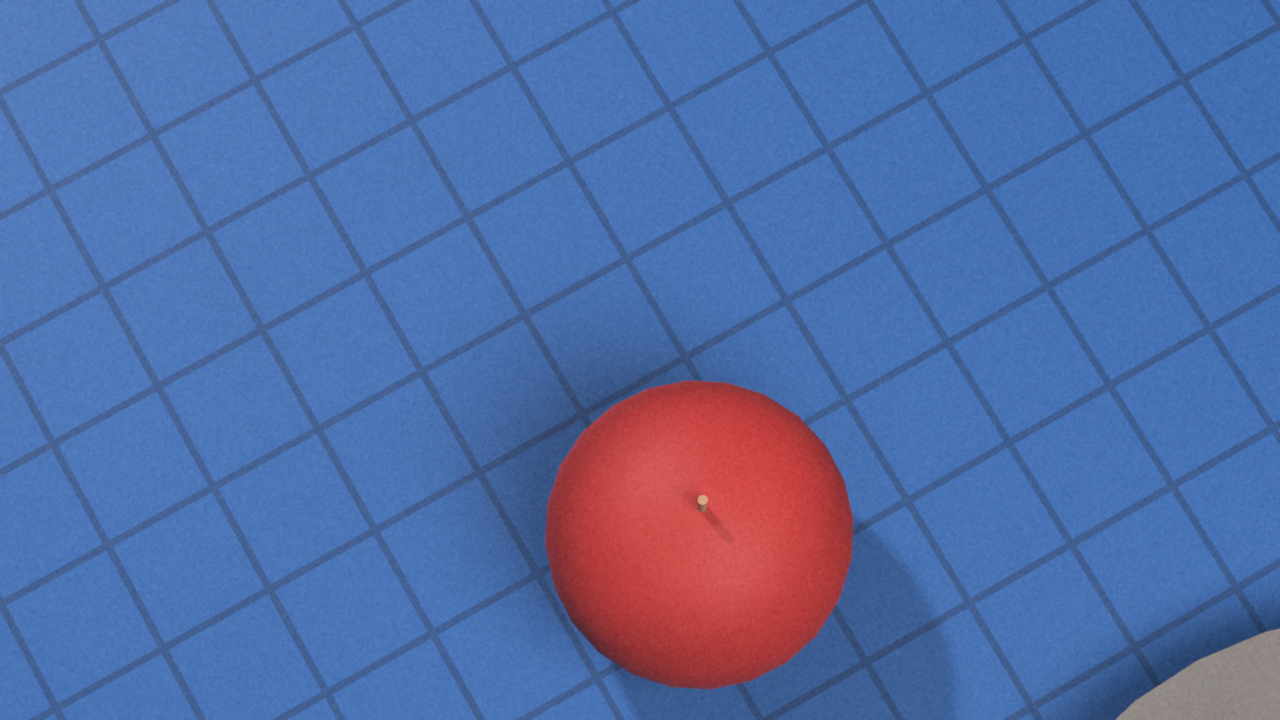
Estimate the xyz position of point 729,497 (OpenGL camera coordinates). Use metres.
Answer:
(0.023, -0.035, -0.773)

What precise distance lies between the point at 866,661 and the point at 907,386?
7.9 cm

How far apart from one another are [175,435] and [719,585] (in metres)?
0.176

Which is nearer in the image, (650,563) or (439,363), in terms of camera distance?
(650,563)

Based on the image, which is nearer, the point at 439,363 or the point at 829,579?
the point at 829,579

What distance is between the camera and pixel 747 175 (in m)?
0.872

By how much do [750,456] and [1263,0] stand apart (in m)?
0.227

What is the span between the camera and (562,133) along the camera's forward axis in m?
0.874

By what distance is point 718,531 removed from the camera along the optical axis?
77.1 centimetres

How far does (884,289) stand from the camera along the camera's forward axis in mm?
864

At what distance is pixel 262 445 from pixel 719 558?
0.503ft

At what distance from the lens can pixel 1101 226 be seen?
0.868m

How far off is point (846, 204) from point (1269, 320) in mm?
124

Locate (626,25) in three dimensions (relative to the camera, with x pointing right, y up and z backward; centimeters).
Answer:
(-0.4, 9.7, -88.2)

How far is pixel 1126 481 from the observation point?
33.49 inches

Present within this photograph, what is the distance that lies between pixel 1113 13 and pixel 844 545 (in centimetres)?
19.4

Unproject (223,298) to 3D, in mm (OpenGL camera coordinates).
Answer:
(-119, 18, -863)

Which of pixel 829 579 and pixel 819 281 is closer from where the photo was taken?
pixel 829 579

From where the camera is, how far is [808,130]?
0.875 m

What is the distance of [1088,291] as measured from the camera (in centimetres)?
86.4

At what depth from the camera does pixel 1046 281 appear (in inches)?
34.02
